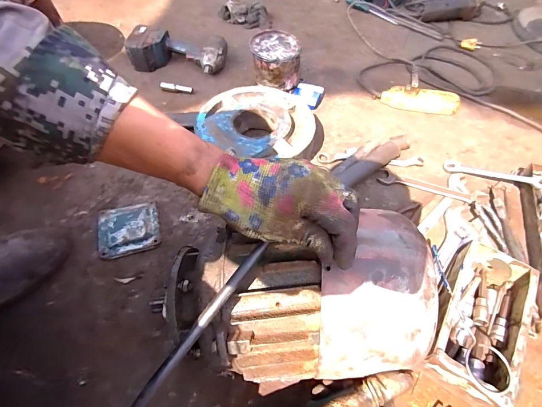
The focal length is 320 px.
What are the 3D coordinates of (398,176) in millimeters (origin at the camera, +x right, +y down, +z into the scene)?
(264, -55, 634)

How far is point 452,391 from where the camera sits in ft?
1.372

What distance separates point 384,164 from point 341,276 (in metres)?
0.390

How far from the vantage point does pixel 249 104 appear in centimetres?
70.2

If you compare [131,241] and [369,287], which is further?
[131,241]

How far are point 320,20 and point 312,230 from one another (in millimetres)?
1061

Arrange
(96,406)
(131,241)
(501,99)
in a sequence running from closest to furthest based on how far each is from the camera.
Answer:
(96,406)
(131,241)
(501,99)

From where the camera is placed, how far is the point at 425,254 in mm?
324

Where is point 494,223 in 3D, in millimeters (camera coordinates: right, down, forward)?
(409, 37, 543)

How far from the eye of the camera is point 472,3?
3.293ft

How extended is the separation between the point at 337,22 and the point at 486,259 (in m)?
0.942

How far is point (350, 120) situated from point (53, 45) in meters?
0.616

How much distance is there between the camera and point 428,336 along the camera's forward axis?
30.6cm

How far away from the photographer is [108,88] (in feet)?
0.930

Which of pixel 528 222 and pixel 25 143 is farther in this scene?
pixel 528 222

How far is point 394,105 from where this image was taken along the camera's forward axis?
30.46 inches

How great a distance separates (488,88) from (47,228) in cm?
103.8

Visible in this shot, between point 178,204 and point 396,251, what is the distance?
42.7 cm

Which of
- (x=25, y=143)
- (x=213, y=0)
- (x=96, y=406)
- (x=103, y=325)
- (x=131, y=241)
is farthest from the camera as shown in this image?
(x=213, y=0)

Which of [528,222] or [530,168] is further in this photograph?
[530,168]

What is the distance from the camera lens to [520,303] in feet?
1.457

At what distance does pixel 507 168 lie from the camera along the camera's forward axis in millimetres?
644

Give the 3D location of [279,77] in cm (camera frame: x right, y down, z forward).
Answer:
(2.4, -30.2, 76.6)
